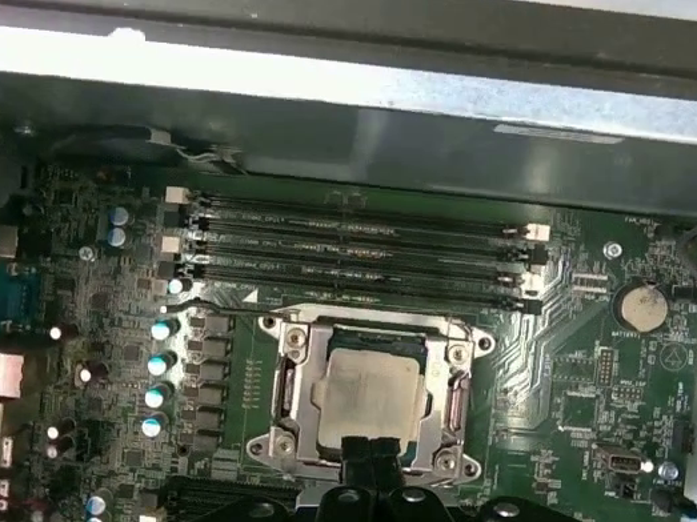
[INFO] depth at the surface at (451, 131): 136mm
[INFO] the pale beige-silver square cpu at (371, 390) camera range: 223mm
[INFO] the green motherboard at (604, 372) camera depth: 235mm
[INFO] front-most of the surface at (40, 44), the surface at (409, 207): the surface at (40, 44)
